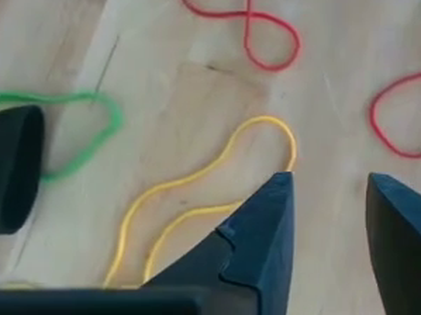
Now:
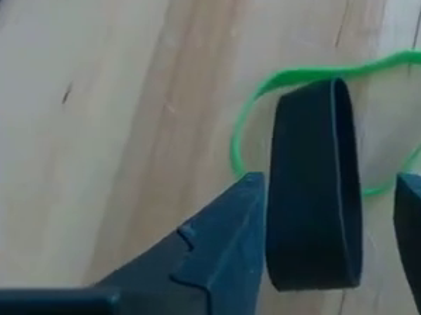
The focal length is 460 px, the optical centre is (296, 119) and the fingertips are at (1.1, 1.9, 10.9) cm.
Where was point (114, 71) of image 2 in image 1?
out of view
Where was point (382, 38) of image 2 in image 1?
[78, 78]
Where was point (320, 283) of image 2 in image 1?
out of view
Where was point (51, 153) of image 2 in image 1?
out of view
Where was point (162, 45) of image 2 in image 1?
out of view
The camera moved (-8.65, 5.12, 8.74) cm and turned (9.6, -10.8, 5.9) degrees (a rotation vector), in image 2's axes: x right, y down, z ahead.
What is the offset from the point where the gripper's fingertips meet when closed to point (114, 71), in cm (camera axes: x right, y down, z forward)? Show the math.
In image 1: out of view, so can't triangulate
Estimated depth ≈ 15.3 cm
Right of the camera = (x - centre x) · depth / focal length = (114 - 296) · 15.3 / 460 = -6.1 cm
Down from the camera = (y - centre y) · depth / focal length = (71 - 119) · 15.3 / 460 = -1.6 cm
Offset = (right, down, depth) - fingertips = (-6.1, -1.6, 15.3) - (1.1, 1.9, 10.9) = (-7.2, -3.5, 4.4) cm
Is that point where the fingertips would close? no
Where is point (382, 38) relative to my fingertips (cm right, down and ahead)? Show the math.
In image 1: (78, 78)
Lens distortion: small
With the camera's turn undone = (78, 78) rotated by (-9.6, 10.8, -5.9) degrees = (177, 172)
Disparity in x = 177 - 382 = -205 px
Pixels from centre = 177 - 296 = -119 px
Depth = (focal length · move right - pixels from centre · move ahead) / disparity = (460 · (-8.65) - (-119) · 8.74) / (-205) = (-3979 - (-1040.06)) / (-205) = -2938.94 / (-205) = 14.3 cm
Right of the camera = (x - centre x) · depth / focal length = (382 - 296) · 14.3 / 460 = 2.7 cm
Down from the camera = (y - centre y) · depth / focal length = (38 - 119) · 14.3 / 460 = -2.5 cm
Offset = (right, down, depth) - fingertips = (2.7, -2.5, 14.3) - (1.1, 1.9, 10.9) = (1.6, -4.4, 3.4) cm
Is that point where the fingertips would close? no
